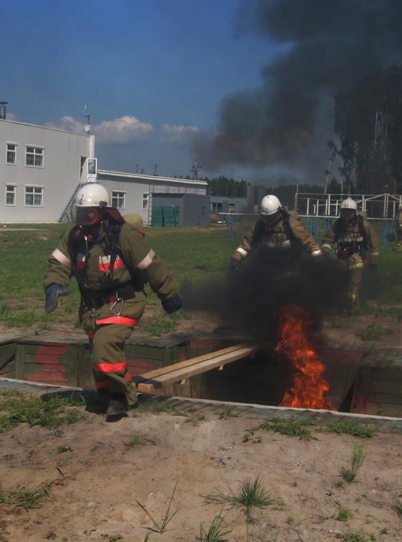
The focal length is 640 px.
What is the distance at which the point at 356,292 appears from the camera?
9245 millimetres

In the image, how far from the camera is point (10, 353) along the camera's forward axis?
23.1 feet

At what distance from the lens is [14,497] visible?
3355mm

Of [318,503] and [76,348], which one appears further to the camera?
[76,348]

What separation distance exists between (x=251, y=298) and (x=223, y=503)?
466cm

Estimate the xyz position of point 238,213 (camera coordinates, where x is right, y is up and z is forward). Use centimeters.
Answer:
(75, 116, 1281)

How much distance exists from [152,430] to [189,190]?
48.9 m

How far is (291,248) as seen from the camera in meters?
7.87

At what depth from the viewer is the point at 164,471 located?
3.62 metres

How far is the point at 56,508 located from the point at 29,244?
21389mm

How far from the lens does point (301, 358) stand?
6528mm

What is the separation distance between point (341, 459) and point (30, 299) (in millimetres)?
7577

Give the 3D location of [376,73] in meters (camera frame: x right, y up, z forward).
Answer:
(2.64, 2.96, 9.57)

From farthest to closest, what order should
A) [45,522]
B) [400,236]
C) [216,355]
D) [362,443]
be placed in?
[400,236] > [216,355] > [362,443] > [45,522]

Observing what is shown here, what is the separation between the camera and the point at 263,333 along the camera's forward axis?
7135 millimetres

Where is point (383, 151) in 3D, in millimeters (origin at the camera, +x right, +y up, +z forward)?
(3136, 2048, 10959)

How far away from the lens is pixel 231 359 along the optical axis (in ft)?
19.8

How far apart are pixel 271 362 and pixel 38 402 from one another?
2772mm

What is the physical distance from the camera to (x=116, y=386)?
15.0 ft

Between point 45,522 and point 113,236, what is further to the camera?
point 113,236

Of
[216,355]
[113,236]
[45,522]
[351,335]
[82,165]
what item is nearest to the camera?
[45,522]

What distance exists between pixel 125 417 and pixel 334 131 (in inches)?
270

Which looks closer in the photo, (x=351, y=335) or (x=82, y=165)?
(x=351, y=335)
